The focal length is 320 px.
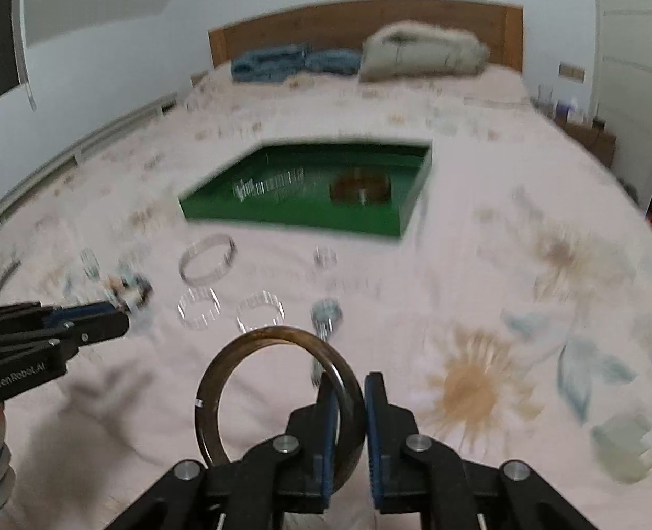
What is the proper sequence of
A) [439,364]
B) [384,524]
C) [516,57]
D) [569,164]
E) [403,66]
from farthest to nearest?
[516,57]
[403,66]
[569,164]
[439,364]
[384,524]

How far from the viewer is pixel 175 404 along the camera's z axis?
19.7 centimetres

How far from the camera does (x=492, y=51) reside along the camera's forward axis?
1.231 m

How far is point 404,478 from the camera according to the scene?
2.33 inches

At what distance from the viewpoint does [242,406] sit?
192mm

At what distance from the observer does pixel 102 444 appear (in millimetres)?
172

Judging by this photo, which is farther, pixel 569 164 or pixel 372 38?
pixel 372 38

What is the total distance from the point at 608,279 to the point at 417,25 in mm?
1412

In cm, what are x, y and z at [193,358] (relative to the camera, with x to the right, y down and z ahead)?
(-10.4, 7.0, 22.8)

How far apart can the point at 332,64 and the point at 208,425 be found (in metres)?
1.566

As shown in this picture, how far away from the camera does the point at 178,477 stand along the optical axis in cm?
5.5

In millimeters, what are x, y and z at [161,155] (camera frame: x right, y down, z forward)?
(-457, -312, 776)

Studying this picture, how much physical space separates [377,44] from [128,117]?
161.6 cm

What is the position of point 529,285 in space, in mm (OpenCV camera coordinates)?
(169, 14, 229)

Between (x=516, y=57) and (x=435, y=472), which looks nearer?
(x=435, y=472)

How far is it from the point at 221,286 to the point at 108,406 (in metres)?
0.152

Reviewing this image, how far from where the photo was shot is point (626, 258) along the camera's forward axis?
23.4cm

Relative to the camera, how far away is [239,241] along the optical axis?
346 millimetres

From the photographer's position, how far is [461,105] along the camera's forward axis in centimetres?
81.9

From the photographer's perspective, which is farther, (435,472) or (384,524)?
(384,524)

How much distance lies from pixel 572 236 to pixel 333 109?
735 mm

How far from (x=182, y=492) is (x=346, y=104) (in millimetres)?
981

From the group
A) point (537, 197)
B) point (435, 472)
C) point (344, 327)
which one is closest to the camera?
point (435, 472)
